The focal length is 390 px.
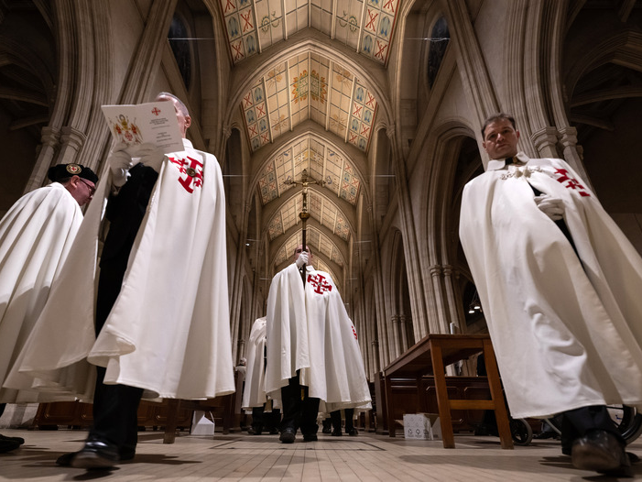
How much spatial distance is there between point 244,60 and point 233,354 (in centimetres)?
959

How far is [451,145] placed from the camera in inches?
392

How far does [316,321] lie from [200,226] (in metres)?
2.24

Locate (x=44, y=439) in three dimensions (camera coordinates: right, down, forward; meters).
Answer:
(-1.97, 1.41, 2.75)

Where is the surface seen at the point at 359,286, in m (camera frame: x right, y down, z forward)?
(1.89, 2.25, 19.61)

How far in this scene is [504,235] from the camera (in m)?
1.80

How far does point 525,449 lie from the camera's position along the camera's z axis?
2.63 metres

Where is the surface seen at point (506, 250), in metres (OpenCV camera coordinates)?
(0.82, 0.04, 1.76)

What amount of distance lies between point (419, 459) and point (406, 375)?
11.6 ft

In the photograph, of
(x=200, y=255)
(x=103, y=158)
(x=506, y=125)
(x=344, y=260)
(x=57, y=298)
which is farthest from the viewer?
(x=344, y=260)

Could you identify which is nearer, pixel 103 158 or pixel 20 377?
pixel 20 377

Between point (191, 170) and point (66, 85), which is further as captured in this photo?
point (66, 85)

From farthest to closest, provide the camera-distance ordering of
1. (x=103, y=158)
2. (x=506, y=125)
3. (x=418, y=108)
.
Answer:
1. (x=418, y=108)
2. (x=103, y=158)
3. (x=506, y=125)

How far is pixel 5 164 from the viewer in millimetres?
10117

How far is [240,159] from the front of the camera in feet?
48.1

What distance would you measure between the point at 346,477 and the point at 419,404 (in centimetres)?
435

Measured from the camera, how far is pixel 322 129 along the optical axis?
16634mm

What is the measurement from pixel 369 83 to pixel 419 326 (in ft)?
25.4

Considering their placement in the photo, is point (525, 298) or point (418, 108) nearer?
point (525, 298)

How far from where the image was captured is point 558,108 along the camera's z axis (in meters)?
5.32

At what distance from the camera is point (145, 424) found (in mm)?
5082

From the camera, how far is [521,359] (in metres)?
1.62

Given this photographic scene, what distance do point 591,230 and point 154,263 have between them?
1.90 metres
